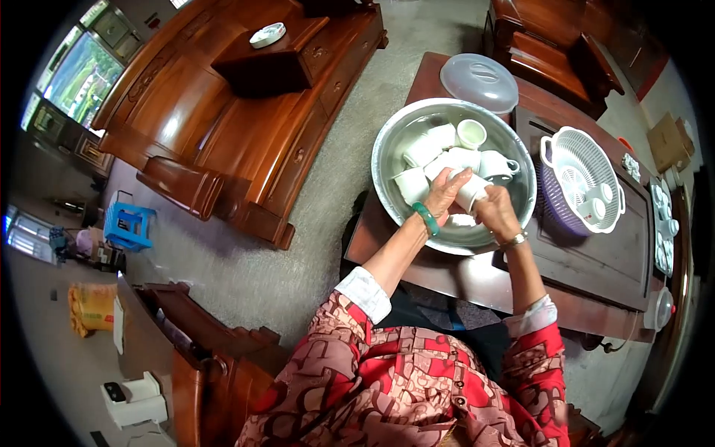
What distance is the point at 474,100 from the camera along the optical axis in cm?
52.3

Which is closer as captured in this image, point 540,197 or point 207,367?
point 540,197

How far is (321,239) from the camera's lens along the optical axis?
1.082m

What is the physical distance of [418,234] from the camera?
0.352 m

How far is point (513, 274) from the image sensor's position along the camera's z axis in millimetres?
288

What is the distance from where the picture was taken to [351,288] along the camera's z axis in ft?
1.022

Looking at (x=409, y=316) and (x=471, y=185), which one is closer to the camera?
(x=471, y=185)

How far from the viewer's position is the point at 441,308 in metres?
0.846

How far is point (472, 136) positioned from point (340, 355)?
494mm

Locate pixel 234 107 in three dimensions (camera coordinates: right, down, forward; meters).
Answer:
(-0.639, -0.598, 0.949)

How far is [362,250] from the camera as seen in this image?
481 millimetres

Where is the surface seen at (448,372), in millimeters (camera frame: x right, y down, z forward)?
(113, 188, 228)

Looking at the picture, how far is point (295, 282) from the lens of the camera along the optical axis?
41.43 inches

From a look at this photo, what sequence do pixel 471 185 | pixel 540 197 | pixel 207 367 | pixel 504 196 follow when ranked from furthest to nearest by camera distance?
1. pixel 207 367
2. pixel 540 197
3. pixel 471 185
4. pixel 504 196

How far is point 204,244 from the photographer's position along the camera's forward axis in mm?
1186

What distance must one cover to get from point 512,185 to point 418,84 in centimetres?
40.2

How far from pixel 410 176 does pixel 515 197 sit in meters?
0.239

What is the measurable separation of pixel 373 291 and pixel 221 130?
114.9 centimetres

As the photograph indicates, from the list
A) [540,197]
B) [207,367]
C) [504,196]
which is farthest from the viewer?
[207,367]

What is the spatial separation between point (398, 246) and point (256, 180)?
2.249ft

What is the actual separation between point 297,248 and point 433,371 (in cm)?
95.4

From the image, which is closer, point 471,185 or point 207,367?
point 471,185

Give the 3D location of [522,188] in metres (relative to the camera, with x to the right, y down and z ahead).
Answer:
(0.350, -0.073, 0.395)
